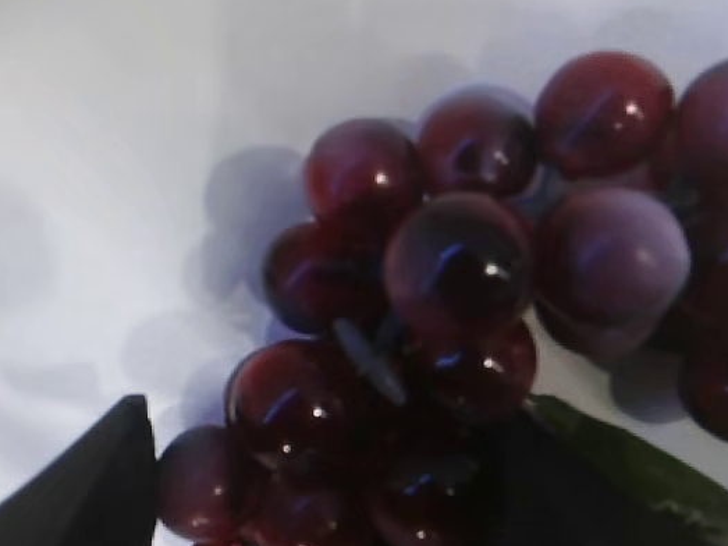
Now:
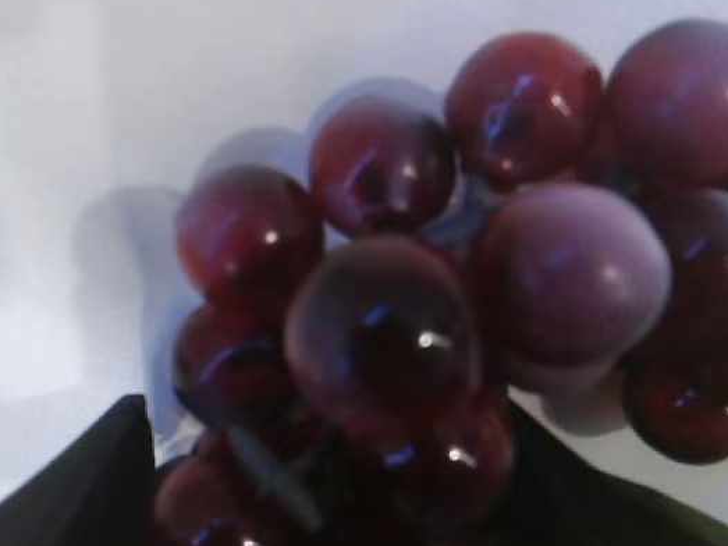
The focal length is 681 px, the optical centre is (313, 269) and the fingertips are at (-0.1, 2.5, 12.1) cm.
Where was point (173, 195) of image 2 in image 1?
[295, 158]
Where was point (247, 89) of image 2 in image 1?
[362, 83]
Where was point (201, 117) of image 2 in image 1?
[321, 101]
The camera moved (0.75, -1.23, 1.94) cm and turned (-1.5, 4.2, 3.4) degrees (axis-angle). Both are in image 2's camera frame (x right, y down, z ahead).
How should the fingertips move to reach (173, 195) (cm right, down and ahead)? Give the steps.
Same point in image 1: (295, 158)
Lens distortion: small
With the camera's turn undone = (295, 158) rotated by (1.5, -4.2, -3.4) degrees = (238, 142)
Shift in x = 238 - 173 = 65 px
Pixels from centre = 238 - 313 = -75 px
Depth = (focal length · move right - pixels from centre · move ahead) / shift = (681 · 0.75 - (-75) · 1.94) / 65 = (510.75 - (-145.5)) / 65 = 656.25 / 65 = 10.1 cm
Right of the camera = (x - centre x) · depth / focal length = (173 - 313) · 10.1 / 681 = -2.1 cm
Down from the camera = (y - centre y) · depth / focal length = (195 - 269) · 10.1 / 681 = -1.1 cm
Offset = (right, down, depth) - fingertips = (-2.1, -1.1, 10.1) - (-0.1, 2.5, 12.1) = (-2.0, -3.6, -2.0) cm
Is that point where the fingertips would close? no
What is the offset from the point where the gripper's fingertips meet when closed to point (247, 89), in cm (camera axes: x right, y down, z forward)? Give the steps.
Same point in image 1: (362, 83)
Lens distortion: small
With the camera's turn undone = (362, 83) rotated by (1.5, -4.2, -3.4) degrees = (301, 63)
Shift in x = 301 - 247 = 54 px
Pixels from centre = 301 - 313 = -12 px
Depth = (focal length · move right - pixels from centre · move ahead) / shift = (681 · 0.75 - (-12) · 1.94) / 54 = (510.75 - (-23.28)) / 54 = 534.03 / 54 = 9.9 cm
Right of the camera = (x - centre x) · depth / focal length = (247 - 313) · 9.9 / 681 = -1.0 cm
Down from the camera = (y - centre y) · depth / focal length = (89 - 269) · 9.9 / 681 = -2.6 cm
Offset = (right, down, depth) - fingertips = (-1.0, -2.6, 9.9) - (-0.1, 2.5, 12.1) = (-0.9, -5.1, -2.2) cm
Is that point where the fingertips would close? no
